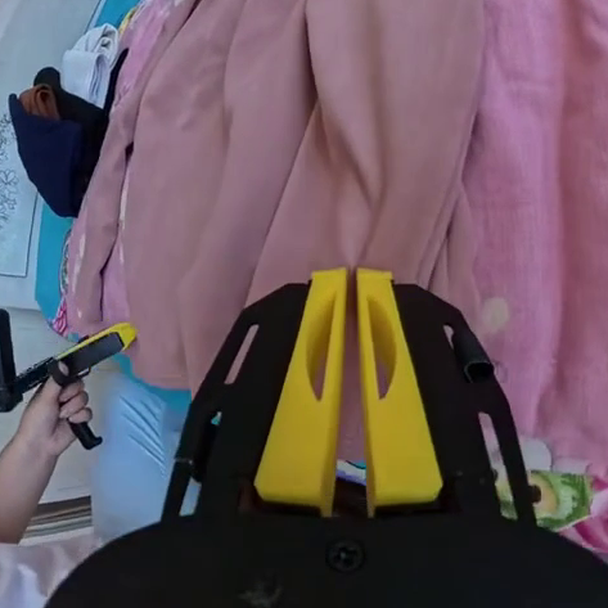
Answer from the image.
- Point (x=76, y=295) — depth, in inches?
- 28.1 in
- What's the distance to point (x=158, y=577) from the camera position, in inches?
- 1.8 in
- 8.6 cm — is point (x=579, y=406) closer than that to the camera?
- No
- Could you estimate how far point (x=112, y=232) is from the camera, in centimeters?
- 55.9 cm
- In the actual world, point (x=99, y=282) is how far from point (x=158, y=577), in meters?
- 0.655 m
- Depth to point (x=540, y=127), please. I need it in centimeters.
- 14.8 cm
